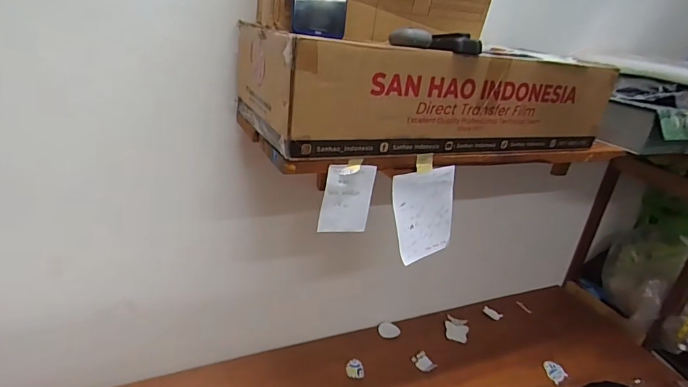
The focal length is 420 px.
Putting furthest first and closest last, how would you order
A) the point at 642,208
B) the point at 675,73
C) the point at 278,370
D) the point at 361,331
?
the point at 642,208 → the point at 361,331 → the point at 278,370 → the point at 675,73

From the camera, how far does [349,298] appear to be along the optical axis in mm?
1209

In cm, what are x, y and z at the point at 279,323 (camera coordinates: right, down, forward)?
(-17.3, 34.7, 112.4)

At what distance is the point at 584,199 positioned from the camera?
56.19 inches

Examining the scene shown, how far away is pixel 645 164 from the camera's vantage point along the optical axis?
54.63 inches

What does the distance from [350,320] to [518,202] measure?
0.686 meters

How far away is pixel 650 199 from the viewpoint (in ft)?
4.995

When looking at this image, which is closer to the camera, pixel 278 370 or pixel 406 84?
pixel 406 84

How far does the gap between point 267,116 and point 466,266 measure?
3.376ft

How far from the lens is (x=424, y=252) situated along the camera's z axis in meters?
0.699

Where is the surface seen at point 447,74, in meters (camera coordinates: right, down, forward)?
(0.149, -0.172, 0.607)

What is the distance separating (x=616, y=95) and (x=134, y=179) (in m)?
1.119

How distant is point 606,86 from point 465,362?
0.796 metres

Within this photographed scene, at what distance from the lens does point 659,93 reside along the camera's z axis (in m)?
0.898

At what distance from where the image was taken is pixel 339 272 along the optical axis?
1.172 metres

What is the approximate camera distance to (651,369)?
1.271m

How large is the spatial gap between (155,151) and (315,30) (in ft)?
1.885

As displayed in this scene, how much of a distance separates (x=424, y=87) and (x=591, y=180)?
1041mm

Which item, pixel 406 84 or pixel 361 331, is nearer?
pixel 406 84

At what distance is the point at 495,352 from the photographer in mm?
1230

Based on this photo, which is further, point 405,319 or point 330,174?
point 405,319

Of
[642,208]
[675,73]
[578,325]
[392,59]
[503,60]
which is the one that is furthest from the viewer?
[642,208]

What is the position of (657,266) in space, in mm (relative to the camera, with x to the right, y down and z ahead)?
(1018, 238, 1364)
